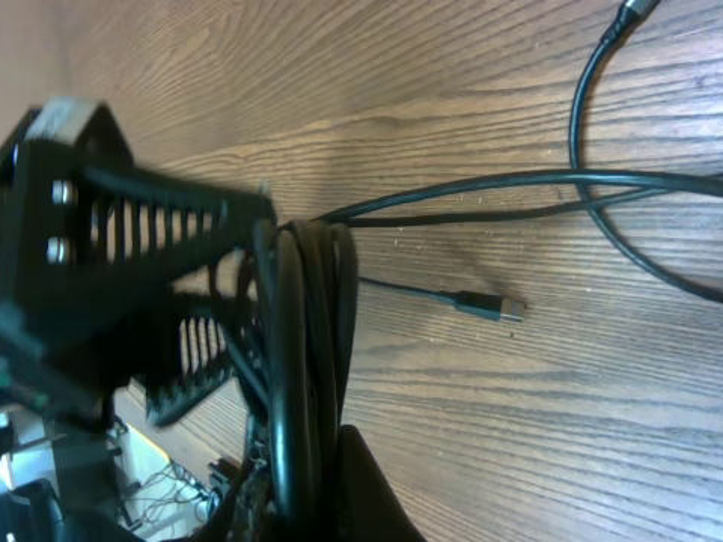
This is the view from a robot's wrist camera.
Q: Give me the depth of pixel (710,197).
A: That's 22.5 cm.
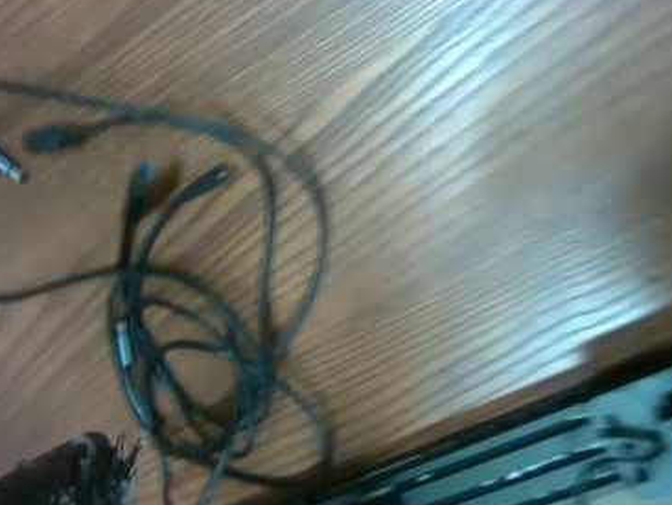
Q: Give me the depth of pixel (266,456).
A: That's 40.5 cm.
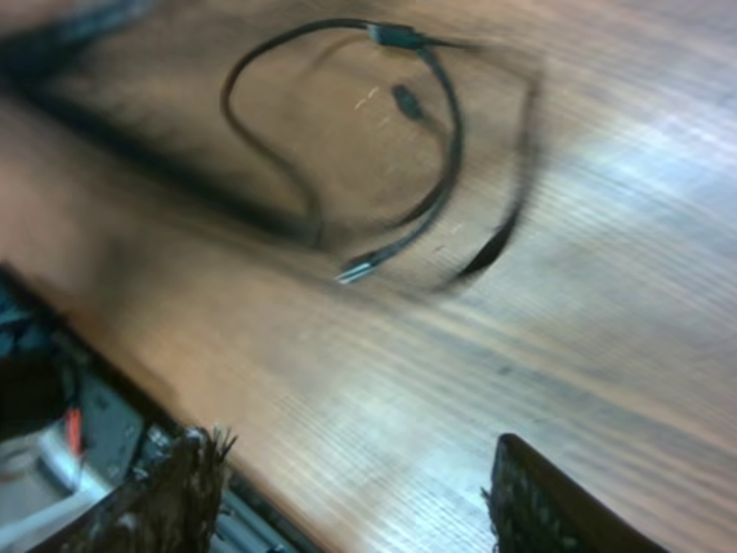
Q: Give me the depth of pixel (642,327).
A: That's 25.2 cm.
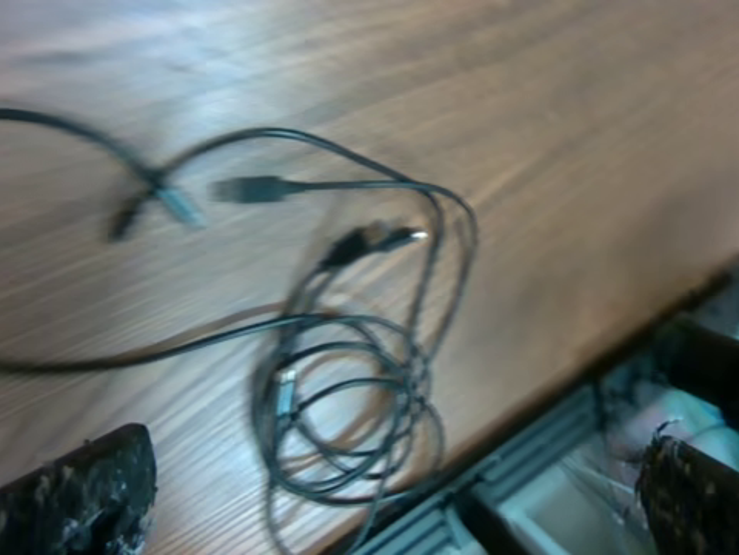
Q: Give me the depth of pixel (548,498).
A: That's 46.4 cm.
